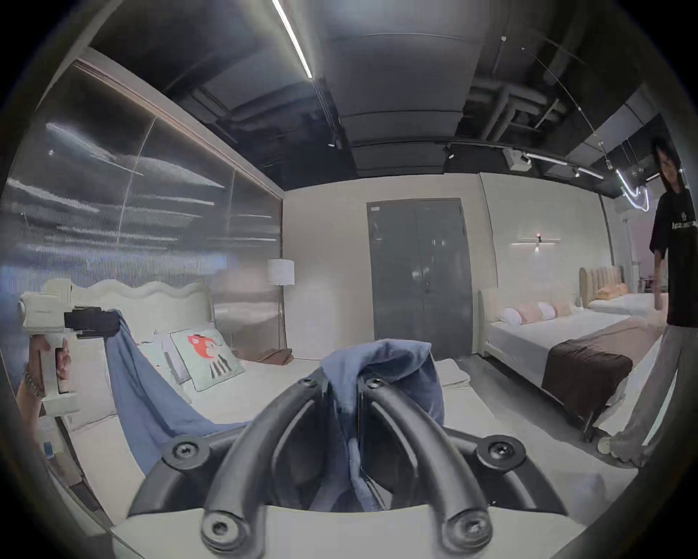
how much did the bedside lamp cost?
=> can't tell from a photo
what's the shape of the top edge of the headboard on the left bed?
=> wavy, scalloped
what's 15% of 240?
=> 15% of 240 is 36.
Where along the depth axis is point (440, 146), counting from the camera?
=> Looking through the camera, point (440, 146) is about 2.12 m away.
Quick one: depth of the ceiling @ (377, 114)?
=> As far as I can tell, the ceiling @ (377, 114) is 1.64 m from the camera.
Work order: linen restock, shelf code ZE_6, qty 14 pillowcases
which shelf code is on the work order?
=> ZE_6
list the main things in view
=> Beds, pillows, blue cloth, a lamp, grey double doors, a black gripper, a white handheld device and a person standing on the right.
